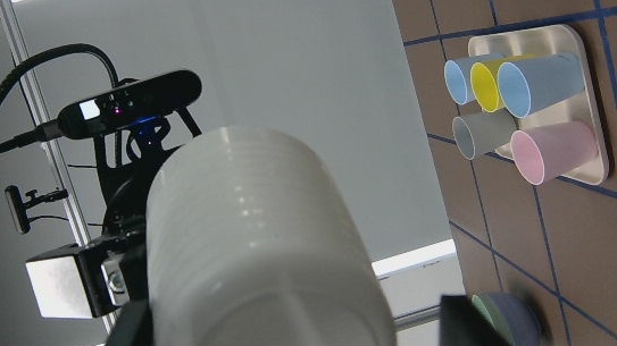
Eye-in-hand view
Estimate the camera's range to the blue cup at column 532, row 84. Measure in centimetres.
65.8cm
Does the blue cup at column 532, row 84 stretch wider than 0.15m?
no
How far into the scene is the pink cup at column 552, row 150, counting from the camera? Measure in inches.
26.6in
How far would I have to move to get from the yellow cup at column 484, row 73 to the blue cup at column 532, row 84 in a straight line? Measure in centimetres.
11.9cm
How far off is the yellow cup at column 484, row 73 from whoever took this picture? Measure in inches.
30.5in
